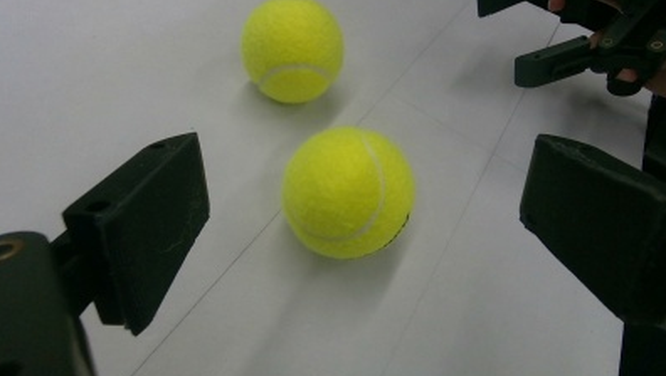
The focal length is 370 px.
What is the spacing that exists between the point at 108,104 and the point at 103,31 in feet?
0.248

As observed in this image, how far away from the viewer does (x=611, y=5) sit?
0.814 ft

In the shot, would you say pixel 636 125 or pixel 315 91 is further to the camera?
pixel 636 125

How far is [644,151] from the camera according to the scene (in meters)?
0.315

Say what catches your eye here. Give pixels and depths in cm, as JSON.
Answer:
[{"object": "ball", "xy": [347, 192], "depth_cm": 15.6}]

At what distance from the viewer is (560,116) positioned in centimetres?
30.6

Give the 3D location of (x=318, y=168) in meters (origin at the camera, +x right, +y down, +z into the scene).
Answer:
(-0.006, -0.009, 0.160)

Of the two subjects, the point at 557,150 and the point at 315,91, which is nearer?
the point at 557,150

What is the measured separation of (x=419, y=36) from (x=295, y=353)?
28.9cm

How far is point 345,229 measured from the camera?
0.159 m

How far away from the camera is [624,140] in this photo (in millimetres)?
304

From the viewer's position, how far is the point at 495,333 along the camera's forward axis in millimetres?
195

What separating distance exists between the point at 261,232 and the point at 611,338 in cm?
20.7

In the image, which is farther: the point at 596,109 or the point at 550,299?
the point at 596,109

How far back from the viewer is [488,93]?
306 mm

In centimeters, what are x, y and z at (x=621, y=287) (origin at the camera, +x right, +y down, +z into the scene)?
(5.5, 1.9, 6.8)

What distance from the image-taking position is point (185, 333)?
16.8cm

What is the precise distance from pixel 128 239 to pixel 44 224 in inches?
6.21
